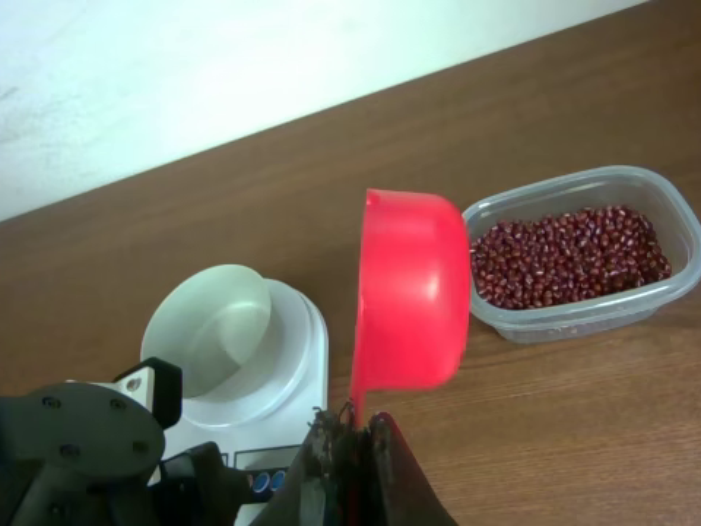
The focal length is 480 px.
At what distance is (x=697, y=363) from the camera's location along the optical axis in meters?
0.323

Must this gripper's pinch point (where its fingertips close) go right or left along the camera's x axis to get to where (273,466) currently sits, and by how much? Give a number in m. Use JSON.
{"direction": "left", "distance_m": 0.061}

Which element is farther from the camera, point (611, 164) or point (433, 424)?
point (611, 164)

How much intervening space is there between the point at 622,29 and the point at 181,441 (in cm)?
65.2

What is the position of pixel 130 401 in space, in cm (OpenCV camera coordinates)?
(-9.7, 6.1, 21.2)

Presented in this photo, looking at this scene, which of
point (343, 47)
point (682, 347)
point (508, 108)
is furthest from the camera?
point (343, 47)

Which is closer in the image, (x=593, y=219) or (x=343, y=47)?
(x=593, y=219)

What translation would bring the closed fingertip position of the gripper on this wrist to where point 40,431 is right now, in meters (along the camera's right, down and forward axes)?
(-0.112, 0.025, 0.075)

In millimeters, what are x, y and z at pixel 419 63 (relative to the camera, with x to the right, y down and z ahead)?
(91, -261, 617)

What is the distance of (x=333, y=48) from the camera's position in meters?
0.597

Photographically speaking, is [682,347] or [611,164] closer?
[682,347]

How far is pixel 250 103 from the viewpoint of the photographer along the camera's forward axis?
2.139 feet

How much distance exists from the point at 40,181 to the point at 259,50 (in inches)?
16.58

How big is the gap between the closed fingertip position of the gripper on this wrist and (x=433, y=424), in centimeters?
28.9

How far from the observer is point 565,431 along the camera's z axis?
1.074 feet

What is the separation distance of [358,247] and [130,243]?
1.093ft

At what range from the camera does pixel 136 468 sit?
179 millimetres

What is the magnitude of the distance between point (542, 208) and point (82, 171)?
67.5cm

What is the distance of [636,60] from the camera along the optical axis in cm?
51.4

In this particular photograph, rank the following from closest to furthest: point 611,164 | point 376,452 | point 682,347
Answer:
point 376,452 < point 682,347 < point 611,164

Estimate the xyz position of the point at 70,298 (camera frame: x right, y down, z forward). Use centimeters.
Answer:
(-35.7, 4.6, 61.1)

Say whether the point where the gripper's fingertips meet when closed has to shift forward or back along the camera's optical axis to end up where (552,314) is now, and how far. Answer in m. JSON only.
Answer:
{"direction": "forward", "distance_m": 0.207}

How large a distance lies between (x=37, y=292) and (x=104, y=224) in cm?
12.5

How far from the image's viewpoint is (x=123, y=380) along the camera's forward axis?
0.297m

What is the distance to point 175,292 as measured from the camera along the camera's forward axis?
41.8 centimetres

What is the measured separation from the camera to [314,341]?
1.351 ft

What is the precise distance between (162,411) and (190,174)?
18.00 inches
